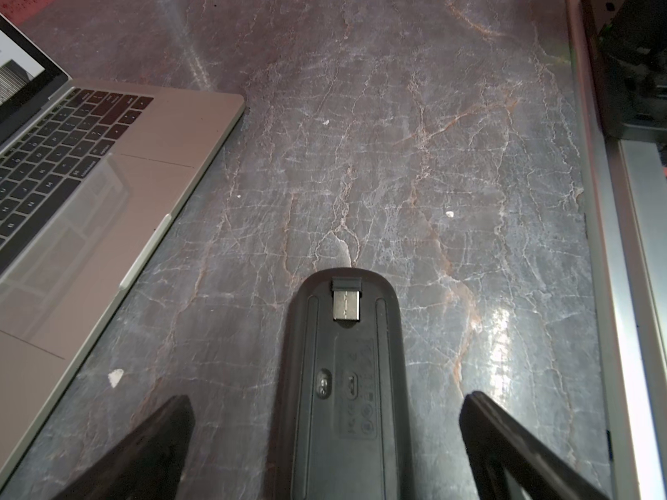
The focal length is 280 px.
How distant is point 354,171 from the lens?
0.207 meters

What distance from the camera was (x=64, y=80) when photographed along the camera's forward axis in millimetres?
289

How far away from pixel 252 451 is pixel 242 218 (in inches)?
5.11

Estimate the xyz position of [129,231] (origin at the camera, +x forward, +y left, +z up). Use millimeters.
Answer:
(189, 140, 12)

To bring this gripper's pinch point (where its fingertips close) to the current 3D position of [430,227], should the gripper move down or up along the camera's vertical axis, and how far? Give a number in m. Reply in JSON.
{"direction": "up", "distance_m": 0.063}

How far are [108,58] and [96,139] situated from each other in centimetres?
16.2

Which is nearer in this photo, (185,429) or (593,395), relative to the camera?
(185,429)

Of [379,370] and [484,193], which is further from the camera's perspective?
[484,193]

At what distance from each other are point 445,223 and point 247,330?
0.440ft

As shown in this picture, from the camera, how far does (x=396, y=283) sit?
16.4cm

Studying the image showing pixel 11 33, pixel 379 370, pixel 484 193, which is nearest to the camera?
pixel 379 370

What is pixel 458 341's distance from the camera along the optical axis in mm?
146

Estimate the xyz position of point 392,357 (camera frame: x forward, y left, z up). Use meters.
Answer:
(0.123, -0.025, -0.044)

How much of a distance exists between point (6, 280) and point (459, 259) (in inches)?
11.40

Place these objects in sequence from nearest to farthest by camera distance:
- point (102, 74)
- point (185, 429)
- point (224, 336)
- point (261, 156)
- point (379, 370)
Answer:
point (185, 429), point (379, 370), point (224, 336), point (261, 156), point (102, 74)

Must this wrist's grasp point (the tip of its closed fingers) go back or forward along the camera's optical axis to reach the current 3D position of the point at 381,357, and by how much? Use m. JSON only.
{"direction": "forward", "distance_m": 0.027}

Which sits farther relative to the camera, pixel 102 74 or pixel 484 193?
pixel 102 74

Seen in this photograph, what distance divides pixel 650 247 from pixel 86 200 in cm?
36.8

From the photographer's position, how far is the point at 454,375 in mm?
139

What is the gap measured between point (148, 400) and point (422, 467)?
0.137 m

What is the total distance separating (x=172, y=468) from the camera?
8.4cm

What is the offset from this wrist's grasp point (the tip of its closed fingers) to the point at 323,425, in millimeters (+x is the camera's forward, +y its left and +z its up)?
(15, 2, -15)

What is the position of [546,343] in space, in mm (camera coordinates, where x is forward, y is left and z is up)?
(143, -106, -43)

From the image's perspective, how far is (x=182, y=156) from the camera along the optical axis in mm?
219

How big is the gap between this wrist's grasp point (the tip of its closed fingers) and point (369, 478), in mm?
31

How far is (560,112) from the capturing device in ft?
0.714

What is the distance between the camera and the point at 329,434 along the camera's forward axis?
4.28 inches
